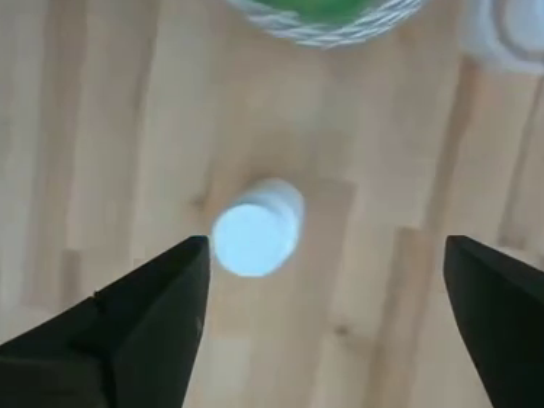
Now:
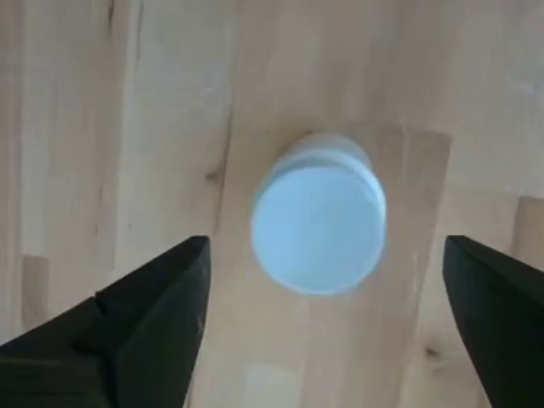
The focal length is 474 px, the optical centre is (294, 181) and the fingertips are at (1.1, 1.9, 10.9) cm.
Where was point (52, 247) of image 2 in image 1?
[86, 244]
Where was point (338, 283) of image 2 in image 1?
[277, 280]
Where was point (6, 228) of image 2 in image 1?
[55, 230]
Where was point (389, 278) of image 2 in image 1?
[313, 278]
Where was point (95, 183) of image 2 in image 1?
[118, 203]
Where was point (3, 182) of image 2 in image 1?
[56, 198]
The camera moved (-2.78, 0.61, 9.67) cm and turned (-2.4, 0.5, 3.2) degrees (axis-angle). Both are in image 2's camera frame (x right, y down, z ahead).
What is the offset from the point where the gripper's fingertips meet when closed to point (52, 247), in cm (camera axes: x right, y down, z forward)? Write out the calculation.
Same point in image 1: (86, 244)
Lens distortion: small
Corrected for the turn = (86, 244) rotated by (2.4, -0.5, -3.2) degrees = (85, 236)
Shift in x = 85 - 52 = 33 px
Pixels from centre = 85 - 294 = -209 px
Depth = (focal length * move right - pixels from centre * move ahead) / shift = (474 * (-2.78) - (-209) * 9.67) / 33 = (-1317.72 - (-2021.03)) / 33 = 703.31 / 33 = 21.3 cm
Right of the camera = (x - centre x) * depth / focal length = (52 - 294) * 21.3 / 474 = -10.9 cm
Down from the camera = (y - centre y) * depth / focal length = (247 - 181) * 21.3 / 474 = 3.0 cm
From the fingertips = (right, down, depth) - fingertips = (-10.9, 3.0, 21.3) - (1.1, 1.9, 10.9) = (-12.0, 1.1, 10.4) cm
Between the fingers? no
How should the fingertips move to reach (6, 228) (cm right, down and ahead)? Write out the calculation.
Same point in image 1: (55, 230)
Lens distortion: small
Corrected for the turn = (55, 230) rotated by (2.4, -0.5, -3.2) degrees = (53, 224)
Shift in x = 53 - 6 = 47 px
Pixels from centre = 53 - 294 = -241 px
Depth = (focal length * move right - pixels from centre * move ahead) / shift = (474 * (-2.78) - (-241) * 9.67) / 47 = (-1317.72 - (-2330.47)) / 47 = 1012.75 / 47 = 21.5 cm
Right of the camera = (x - centre x) * depth / focal length = (6 - 294) * 21.5 / 474 = -13.1 cm
Down from the camera = (y - centre y) * depth / focal length = (228 - 181) * 21.5 / 474 = 2.1 cm
From the fingertips = (right, down, depth) - fingertips = (-13.1, 2.1, 21.5) - (1.1, 1.9, 10.9) = (-14.2, 0.2, 10.6) cm
Between the fingers? no
